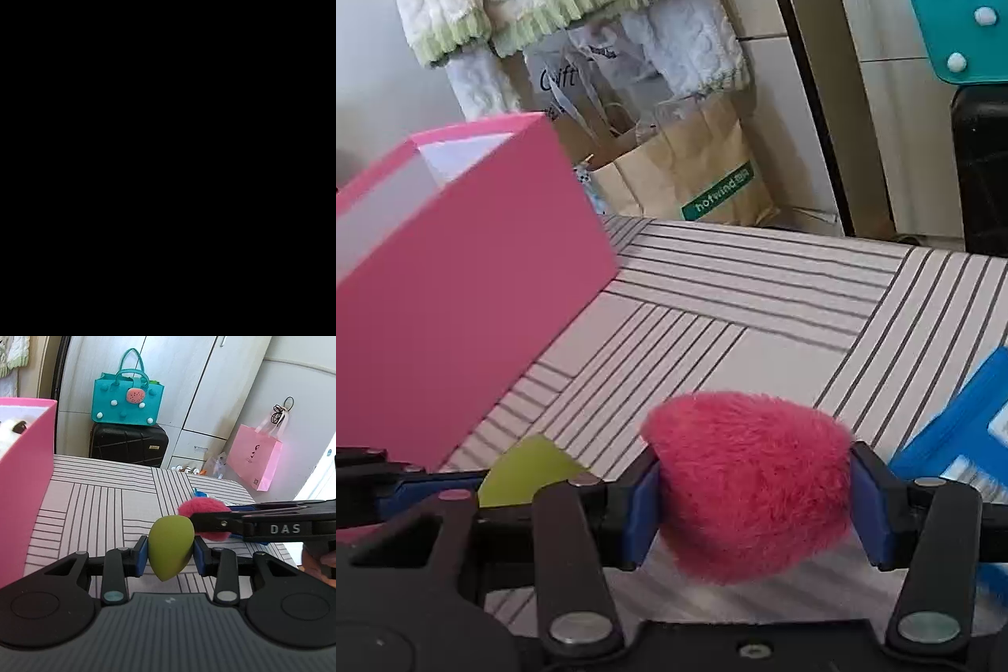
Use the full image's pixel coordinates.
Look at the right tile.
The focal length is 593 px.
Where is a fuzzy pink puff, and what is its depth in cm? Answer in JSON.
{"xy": [754, 481], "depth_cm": 12.9}
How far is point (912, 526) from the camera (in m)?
0.097
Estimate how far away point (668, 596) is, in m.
0.187
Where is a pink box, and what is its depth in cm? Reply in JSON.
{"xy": [406, 307], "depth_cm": 24.0}
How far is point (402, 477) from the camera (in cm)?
16.2
